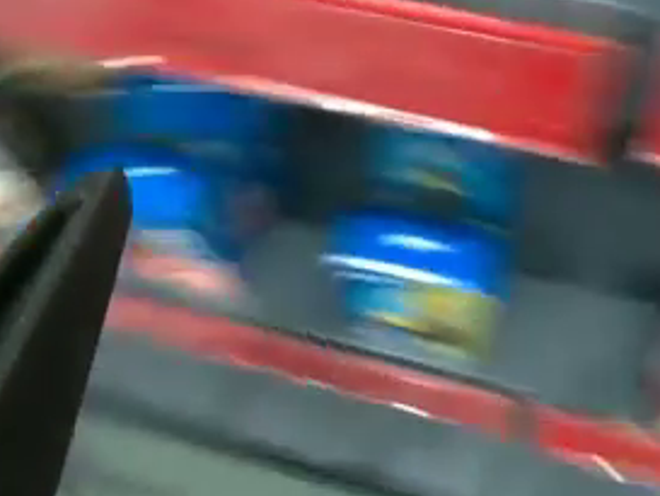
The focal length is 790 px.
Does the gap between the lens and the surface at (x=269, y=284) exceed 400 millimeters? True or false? True
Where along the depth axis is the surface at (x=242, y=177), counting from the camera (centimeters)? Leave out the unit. 57.8
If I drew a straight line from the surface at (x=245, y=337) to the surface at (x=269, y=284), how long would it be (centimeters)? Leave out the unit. 4.3
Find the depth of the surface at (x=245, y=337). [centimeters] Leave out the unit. 58.9
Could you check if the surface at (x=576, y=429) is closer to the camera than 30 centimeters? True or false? False
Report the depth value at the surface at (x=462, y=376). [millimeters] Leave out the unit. 552
